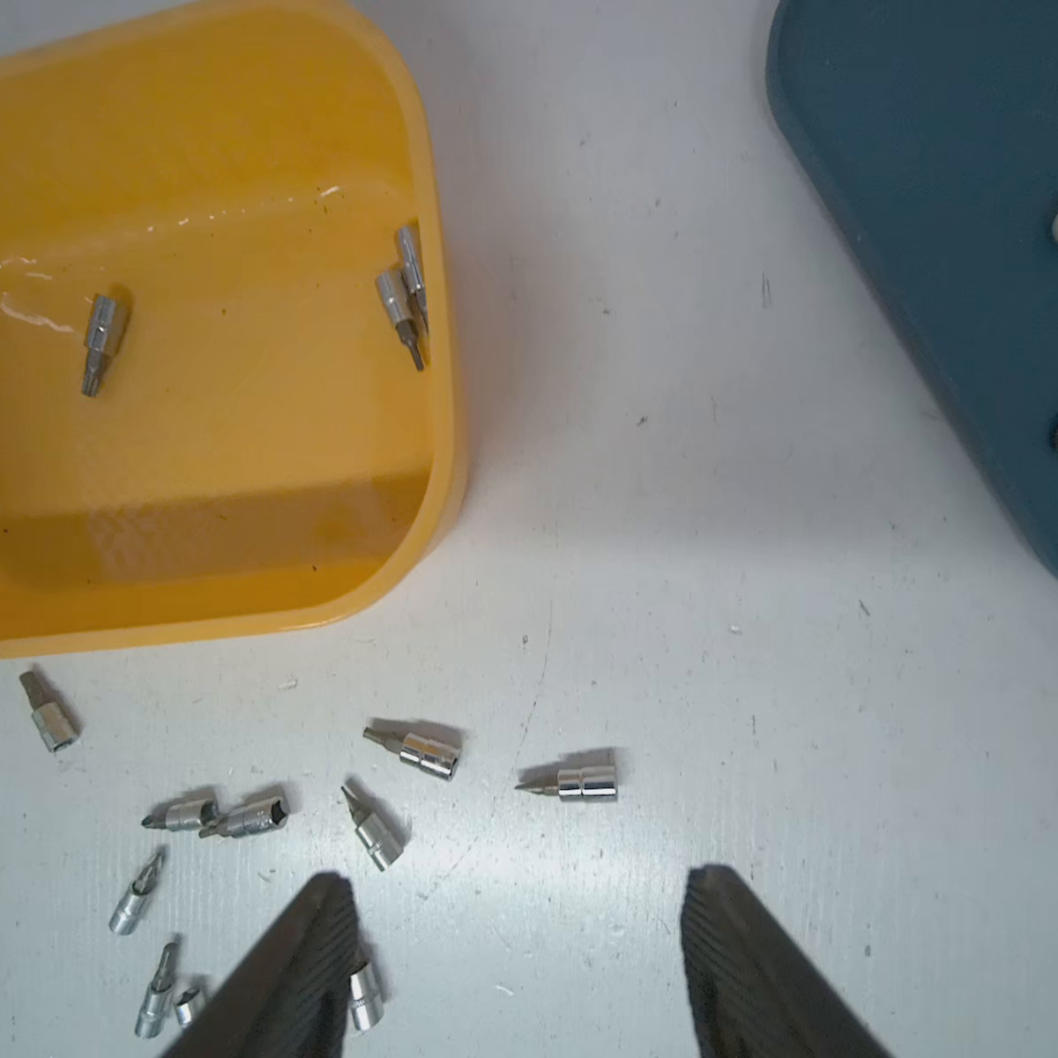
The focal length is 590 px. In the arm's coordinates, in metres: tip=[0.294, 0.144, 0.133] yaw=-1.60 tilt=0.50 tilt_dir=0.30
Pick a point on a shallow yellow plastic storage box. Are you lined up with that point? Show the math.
Shallow yellow plastic storage box: pixel (189, 160)
Where the gripper would land: (535, 695)
Gap right in the picture: about -0.122 m
Gap up in the picture: about 0.180 m
Picture right, in the arm's axes = (cos(yaw), sin(yaw)) = (cos(-1.60), sin(-1.60)) = (-0.029, -1.000)
Picture up, in the arm's axes = (-sin(yaw), cos(yaw)) = (1.000, -0.029)
Move = gap right * picture right + gap up * picture up = -0.122 * (-0.029, -1.000) + 0.180 * (1.000, -0.029) = (0.184, 0.117) m
Target = tip + move = (0.294, 0.144) + (0.184, 0.117) = (0.478, 0.261) m
Distance to move = sqrt(0.184^2 + 0.117^2) = 0.218 m
Lined up (within 0.02 m)? 0.218 >= 0.02, so no
